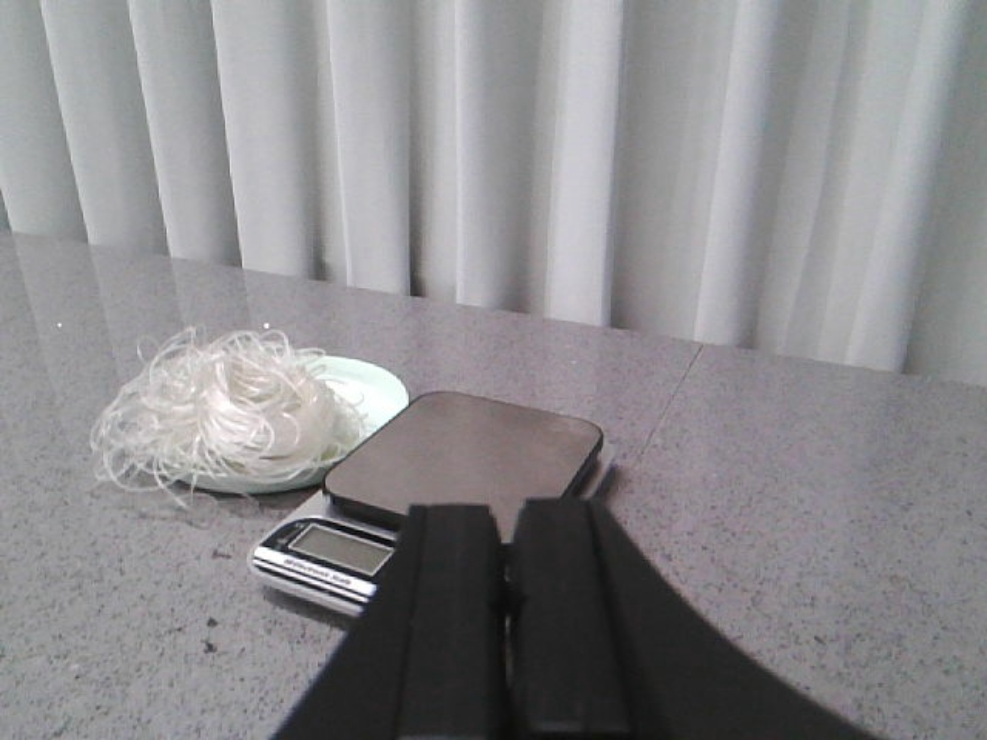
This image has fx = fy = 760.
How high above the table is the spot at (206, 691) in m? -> 0.000 meters
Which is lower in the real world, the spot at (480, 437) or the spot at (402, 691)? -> the spot at (480, 437)
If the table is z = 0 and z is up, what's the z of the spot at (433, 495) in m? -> 0.035 meters
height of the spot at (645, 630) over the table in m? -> 0.231 meters
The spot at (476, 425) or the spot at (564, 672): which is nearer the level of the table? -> the spot at (476, 425)
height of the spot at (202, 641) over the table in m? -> 0.000 meters
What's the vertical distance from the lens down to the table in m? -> 0.288 meters
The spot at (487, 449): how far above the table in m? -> 0.036 meters
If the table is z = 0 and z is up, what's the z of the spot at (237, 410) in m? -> 0.057 meters
